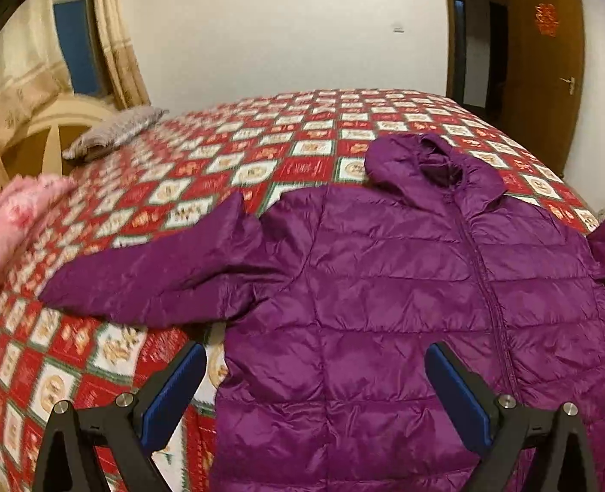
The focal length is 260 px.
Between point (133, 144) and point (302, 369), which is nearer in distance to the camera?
point (302, 369)

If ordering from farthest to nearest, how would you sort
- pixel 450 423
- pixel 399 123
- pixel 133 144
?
pixel 133 144 → pixel 399 123 → pixel 450 423

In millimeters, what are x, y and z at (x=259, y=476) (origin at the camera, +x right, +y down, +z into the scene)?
(-30, 148, 123)

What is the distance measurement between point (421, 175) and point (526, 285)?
0.222 metres

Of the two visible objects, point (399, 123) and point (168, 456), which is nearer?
point (168, 456)

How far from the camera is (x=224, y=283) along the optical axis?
230 millimetres

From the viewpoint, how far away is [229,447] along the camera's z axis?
13.6cm

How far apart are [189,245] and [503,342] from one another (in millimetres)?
338

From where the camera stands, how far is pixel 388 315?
0.209 metres

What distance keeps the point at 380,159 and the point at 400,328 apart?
0.902ft

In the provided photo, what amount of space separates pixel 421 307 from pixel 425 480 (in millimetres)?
144

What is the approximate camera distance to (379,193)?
33.8cm

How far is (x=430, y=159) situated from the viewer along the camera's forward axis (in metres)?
0.375

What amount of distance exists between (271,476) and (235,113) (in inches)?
42.16

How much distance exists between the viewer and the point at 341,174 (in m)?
0.423

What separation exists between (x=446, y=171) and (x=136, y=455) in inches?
17.89

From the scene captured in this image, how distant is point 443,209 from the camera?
1.005 ft

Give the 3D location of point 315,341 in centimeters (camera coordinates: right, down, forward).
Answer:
(1.0, 7.3, 19.6)

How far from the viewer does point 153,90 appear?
1.292 m

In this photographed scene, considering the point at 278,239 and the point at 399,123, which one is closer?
the point at 278,239

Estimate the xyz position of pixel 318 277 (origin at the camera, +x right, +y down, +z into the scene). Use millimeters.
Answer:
(15, 29, 244)

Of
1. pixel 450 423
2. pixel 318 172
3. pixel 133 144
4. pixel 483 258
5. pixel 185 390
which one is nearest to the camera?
pixel 185 390

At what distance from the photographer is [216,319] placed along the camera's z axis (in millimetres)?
210
